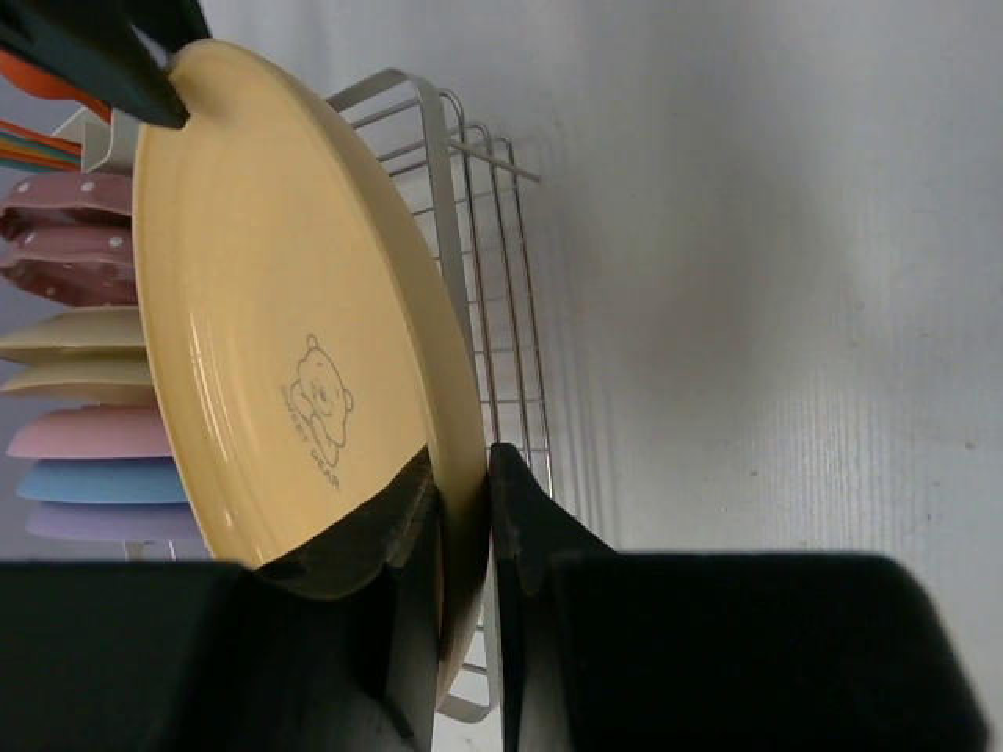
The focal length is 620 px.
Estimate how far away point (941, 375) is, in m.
0.251
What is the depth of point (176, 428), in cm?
24.6
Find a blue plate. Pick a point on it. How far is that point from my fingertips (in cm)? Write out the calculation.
Where the fingertips would meet: at (472, 455), depth ≈ 14.9 cm
Blue plate: at (71, 481), depth ≈ 33.7 cm
Forward = object depth − fingertip depth = 33.7 − 14.9 = 18.8 cm
Right of the fingertips ≈ -23.0 cm
Down from the fingertips ≈ 3.6 cm
Total distance = √(forward² + right² + down²) = √(18.8² + (-23.0)² + 3.6²) = 29.9 cm
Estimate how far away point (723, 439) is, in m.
0.310
